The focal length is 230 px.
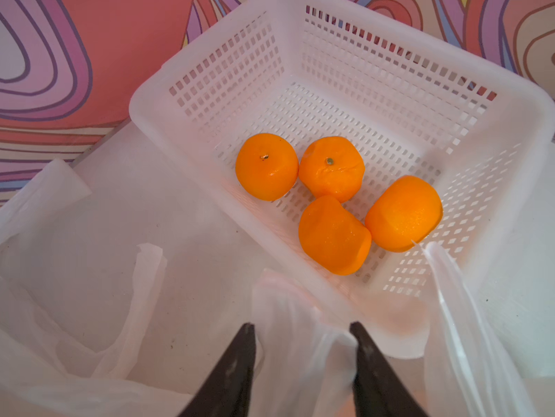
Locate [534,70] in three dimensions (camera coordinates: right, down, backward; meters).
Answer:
(0.354, -0.178, -0.284)

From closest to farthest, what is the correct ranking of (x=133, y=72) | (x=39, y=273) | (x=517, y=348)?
(x=517, y=348) → (x=39, y=273) → (x=133, y=72)

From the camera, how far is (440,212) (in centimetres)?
20.3

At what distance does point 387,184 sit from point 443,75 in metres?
0.127

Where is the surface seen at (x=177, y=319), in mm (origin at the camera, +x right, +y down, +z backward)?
(-109, 116, -274)

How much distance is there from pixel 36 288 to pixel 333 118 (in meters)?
0.434

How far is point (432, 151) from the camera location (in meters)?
0.287

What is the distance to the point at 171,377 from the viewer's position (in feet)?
0.835

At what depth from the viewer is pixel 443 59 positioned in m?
0.226

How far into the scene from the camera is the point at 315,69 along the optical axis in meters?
0.352

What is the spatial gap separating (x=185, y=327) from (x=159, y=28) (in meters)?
0.422

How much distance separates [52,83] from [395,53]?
455mm

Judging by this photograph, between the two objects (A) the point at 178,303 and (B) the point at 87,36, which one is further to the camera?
(B) the point at 87,36

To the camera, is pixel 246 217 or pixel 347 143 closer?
pixel 246 217

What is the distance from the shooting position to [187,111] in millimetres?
299

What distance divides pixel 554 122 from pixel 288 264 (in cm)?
24.8

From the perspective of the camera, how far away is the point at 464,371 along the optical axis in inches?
2.82

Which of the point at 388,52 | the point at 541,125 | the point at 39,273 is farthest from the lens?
the point at 39,273

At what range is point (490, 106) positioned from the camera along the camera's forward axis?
0.217 meters

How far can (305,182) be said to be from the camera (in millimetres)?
266

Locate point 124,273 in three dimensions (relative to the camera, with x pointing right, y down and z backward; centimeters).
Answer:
(-18.4, 7.3, -30.7)

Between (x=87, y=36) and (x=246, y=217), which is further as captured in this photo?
(x=87, y=36)

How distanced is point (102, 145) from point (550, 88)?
663 millimetres
